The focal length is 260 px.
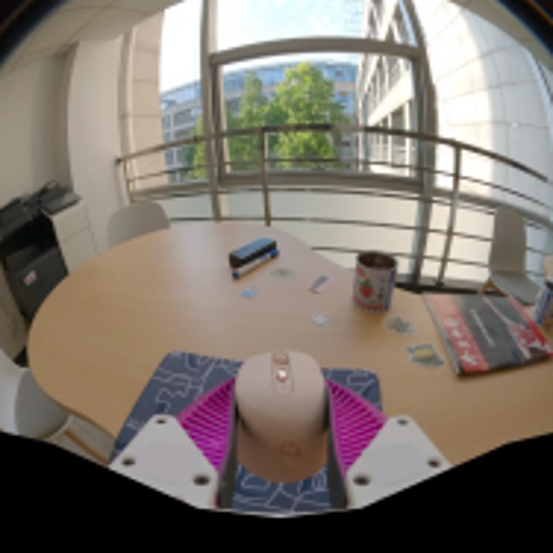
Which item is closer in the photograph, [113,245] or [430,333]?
[430,333]

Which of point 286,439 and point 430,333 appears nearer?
point 286,439

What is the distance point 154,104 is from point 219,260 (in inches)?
80.47

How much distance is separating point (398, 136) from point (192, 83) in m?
1.62

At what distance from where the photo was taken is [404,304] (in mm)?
452

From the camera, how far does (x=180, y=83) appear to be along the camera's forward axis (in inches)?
61.53

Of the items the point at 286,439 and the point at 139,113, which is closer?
the point at 286,439

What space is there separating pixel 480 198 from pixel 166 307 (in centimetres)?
198.9

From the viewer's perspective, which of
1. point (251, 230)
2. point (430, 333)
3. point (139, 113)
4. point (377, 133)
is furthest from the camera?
point (139, 113)

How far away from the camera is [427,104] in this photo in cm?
115.9

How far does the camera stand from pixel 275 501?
0.18 meters

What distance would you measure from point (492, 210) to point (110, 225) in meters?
2.50

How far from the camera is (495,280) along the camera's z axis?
988 mm

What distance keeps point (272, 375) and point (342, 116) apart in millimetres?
1771

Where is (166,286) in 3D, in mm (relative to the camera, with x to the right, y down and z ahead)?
(-256, 22, 560)

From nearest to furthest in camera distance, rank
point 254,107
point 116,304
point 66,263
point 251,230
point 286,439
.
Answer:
point 286,439, point 116,304, point 251,230, point 66,263, point 254,107

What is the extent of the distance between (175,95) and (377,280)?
2212 mm

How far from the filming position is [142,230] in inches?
48.03

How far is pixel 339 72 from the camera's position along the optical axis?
49.86 inches

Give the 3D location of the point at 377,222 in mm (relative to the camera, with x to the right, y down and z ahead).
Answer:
(711, -387, 1687)

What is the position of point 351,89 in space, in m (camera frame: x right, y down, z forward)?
(0.491, -1.250, 1.317)

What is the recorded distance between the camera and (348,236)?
5.875 feet

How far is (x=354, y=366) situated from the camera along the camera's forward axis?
1.111 feet
